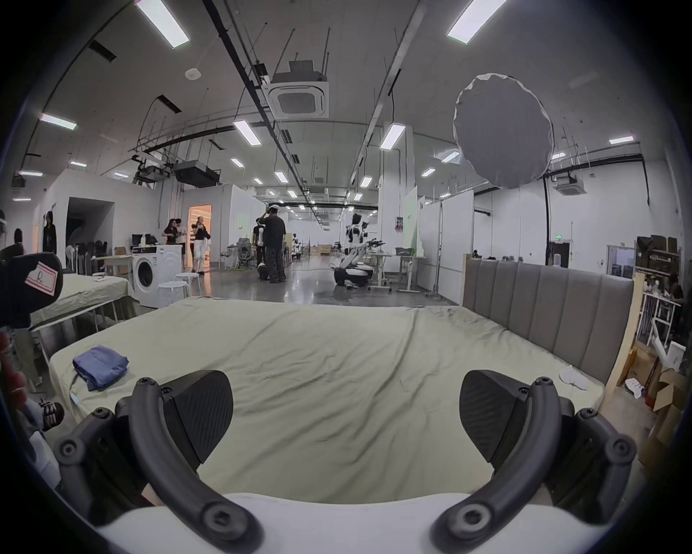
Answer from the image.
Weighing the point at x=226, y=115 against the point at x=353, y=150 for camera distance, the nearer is the point at x=226, y=115.
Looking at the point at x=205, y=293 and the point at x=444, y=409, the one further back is the point at x=205, y=293.
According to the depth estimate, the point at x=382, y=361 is 63cm from the camera.
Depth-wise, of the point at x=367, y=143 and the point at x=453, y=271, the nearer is the point at x=453, y=271.
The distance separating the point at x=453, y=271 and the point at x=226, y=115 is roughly 761cm.
